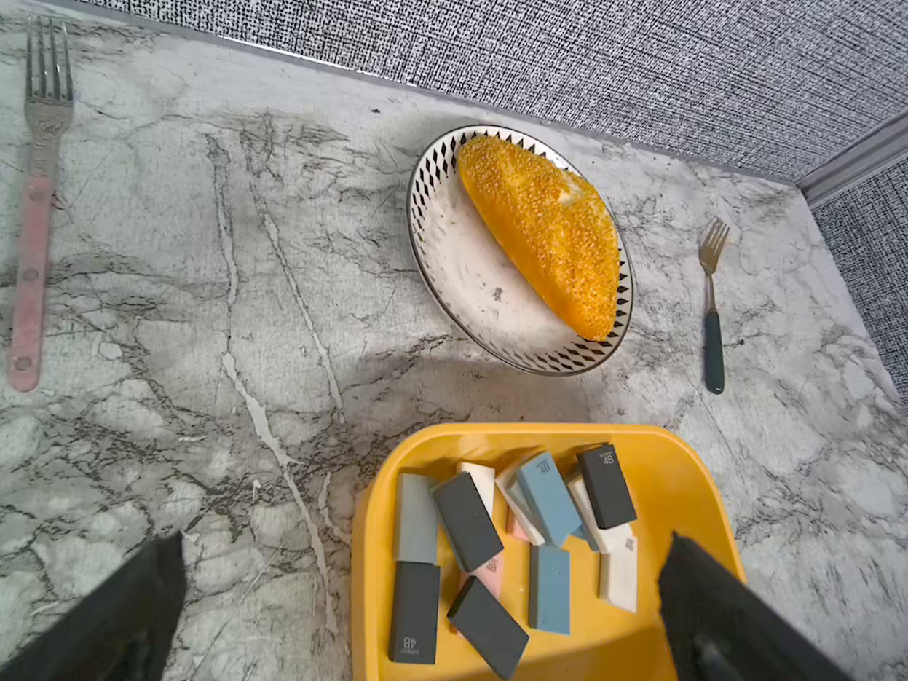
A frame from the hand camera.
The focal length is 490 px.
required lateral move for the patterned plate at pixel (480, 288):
right
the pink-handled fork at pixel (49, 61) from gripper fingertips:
36.2 cm
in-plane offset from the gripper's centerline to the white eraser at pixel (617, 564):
right: 13.5 cm, down: 21.3 cm
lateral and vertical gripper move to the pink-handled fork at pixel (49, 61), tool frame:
left: 22.9 cm, up: 6.6 cm
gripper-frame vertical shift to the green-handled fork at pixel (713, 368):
down: 17.9 cm
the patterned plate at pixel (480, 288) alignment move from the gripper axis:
right: 5.3 cm, down: 8.2 cm
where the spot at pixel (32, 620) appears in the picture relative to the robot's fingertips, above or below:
below
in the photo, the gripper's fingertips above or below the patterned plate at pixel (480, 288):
below
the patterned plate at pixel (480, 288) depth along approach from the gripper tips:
26.6 cm
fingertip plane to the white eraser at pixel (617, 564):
14.7 cm
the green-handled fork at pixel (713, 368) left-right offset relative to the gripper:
right: 27.7 cm
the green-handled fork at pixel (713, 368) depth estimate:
44.8 cm
